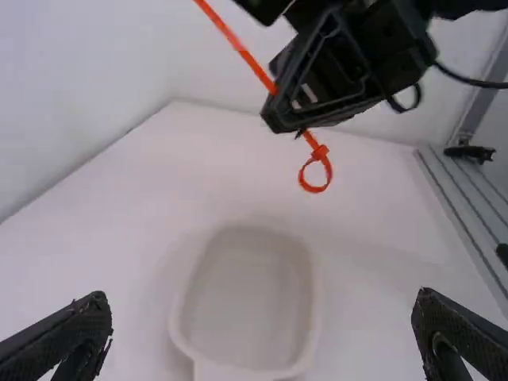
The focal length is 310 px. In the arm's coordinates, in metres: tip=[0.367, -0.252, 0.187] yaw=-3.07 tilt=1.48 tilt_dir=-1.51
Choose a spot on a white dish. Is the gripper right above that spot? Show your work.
White dish: pixel (181, 318)
Going straight down, the gripper lands: below the picture
Error right in the picture ≈ -0.059 m
Error up in the picture ≈ 0.129 m
Picture right, in the arm's axes = (cos(yaw), sin(yaw)) = (cos(-3.07), sin(-3.07)) = (-0.997, -0.072)
Picture up, in the arm's axes = (-sin(yaw), cos(yaw)) = (0.072, -0.997)
Move = error right × picture right + error up × picture up = -0.059 × (-0.997, -0.072) + 0.129 × (0.072, -0.997) = (0.068, -0.124) m
Target = tip + move = (0.367, -0.252) + (0.068, -0.124) = (0.435, -0.376) m
Length of the move = √(0.068² + (-0.124)²) = 0.141 m
Lined up (within 0.02 m)? 0.141 ≥ 0.02, so no
